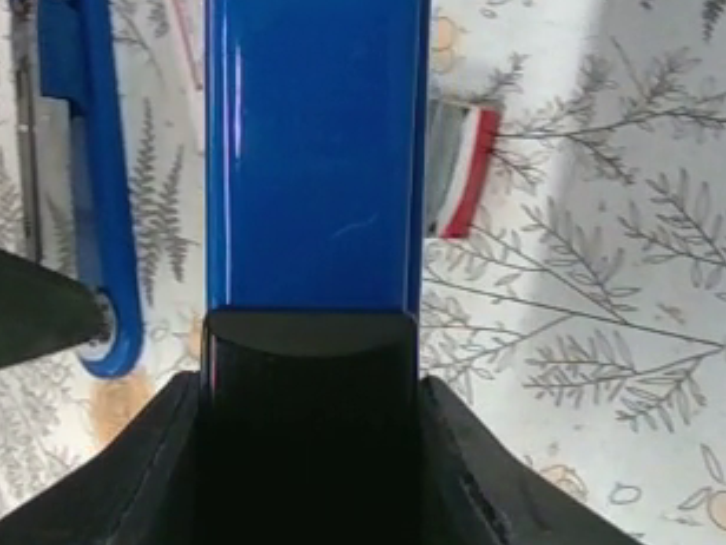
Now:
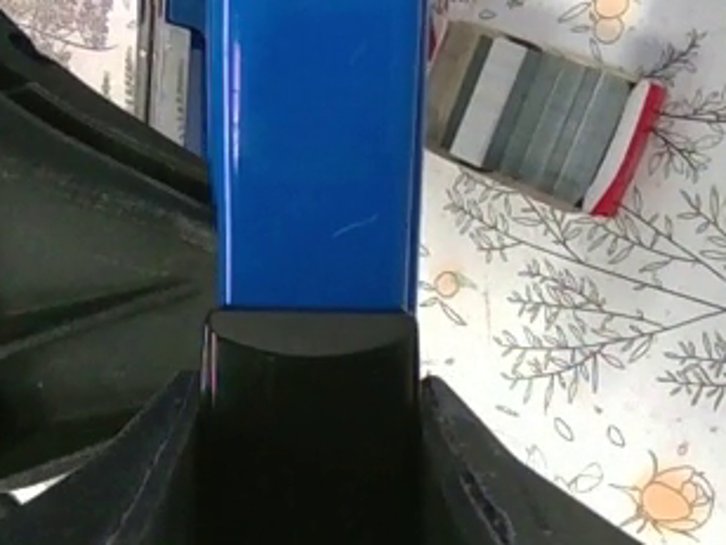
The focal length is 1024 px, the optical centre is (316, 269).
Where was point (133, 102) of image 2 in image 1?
[22, 176]
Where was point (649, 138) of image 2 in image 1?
[488, 158]
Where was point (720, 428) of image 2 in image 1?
[583, 425]
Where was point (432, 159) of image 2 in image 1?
hidden
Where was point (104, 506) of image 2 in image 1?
on the gripper
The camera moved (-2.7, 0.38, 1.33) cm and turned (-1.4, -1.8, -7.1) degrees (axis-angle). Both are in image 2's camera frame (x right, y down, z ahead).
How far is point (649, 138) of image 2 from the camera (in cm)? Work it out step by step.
Same point in image 1: (488, 158)
Lens distortion: small
Corrected for the turn = (488, 158) rotated by (1.4, 1.8, 7.1) degrees = (536, 156)
Shift in x = 536 - 649 = -113 px
Pixels from centre = 536 - 316 = 220 px
Depth = (focal length * move right - pixels from centre * move ahead) / shift = (1024 * (-2.7) - 220 * 1.33) / (-113) = (-2764.8 - 292.6) / (-113) = -3057.4 / (-113) = 27.1 cm
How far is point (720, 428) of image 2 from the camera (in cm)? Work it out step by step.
Same point in image 1: (583, 425)
Lens distortion: small
Corrected for the turn = (583, 425) rotated by (1.4, 1.8, 7.1) degrees = (597, 435)
Shift in x = 597 - 720 = -123 px
Pixels from centre = 597 - 316 = 281 px
Depth = (focal length * move right - pixels from centre * move ahead) / shift = (1024 * (-2.7) - 281 * 1.33) / (-123) = (-2764.8 - 373.73) / (-123) = -3138.53 / (-123) = 25.5 cm
